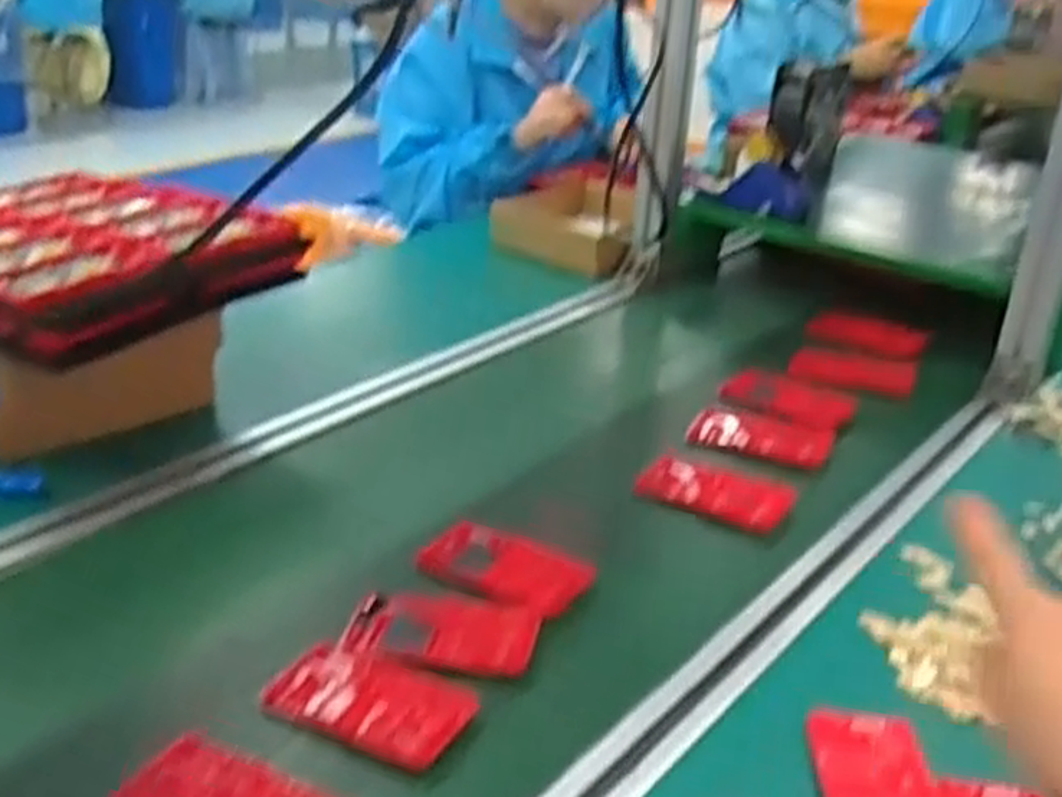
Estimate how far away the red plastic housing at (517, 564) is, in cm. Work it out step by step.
Endpoints: (430, 541), (583, 593)
Actual size ≈ 11.6 cm
Size in the image = √((583 - 430)² + (593 - 541)²) = 162 px
Focal length ≈ 1080 px
Distance from the camera = focal length × actual size / size in the image = 1080 × 11.6 / 162 = 77.3 cm
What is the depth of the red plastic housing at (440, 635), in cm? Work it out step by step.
Endpoints: (350, 618), (534, 649)
Actual size ≈ 12.3 cm
Size in the image = √((534 - 350)² + (649 - 618)²) = 187 px
Distance from the camera = focal length × actual size / size in the image = 1080 × 12.3 / 187 = 71.0 cm
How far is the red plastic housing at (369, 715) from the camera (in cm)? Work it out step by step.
Endpoints: (281, 670), (456, 739)
Actual size ≈ 11.3 cm
Size in the image = √((456 - 281)² + (739 - 670)²) = 188 px
Distance from the camera = focal length × actual size / size in the image = 1080 × 11.3 / 188 = 64.9 cm
